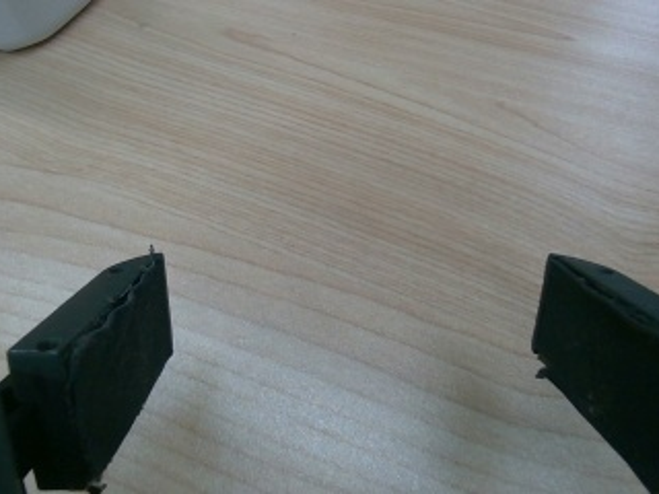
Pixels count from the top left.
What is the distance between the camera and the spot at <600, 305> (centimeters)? Somewhere near 7.6 centimeters.
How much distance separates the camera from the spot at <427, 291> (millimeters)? Approximately 131 millimeters.
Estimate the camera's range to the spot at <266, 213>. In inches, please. Around 5.6 inches.
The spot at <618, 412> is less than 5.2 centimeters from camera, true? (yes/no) no
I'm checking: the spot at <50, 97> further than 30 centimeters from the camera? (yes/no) no
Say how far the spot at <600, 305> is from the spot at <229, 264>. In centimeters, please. approx 9.2 centimeters
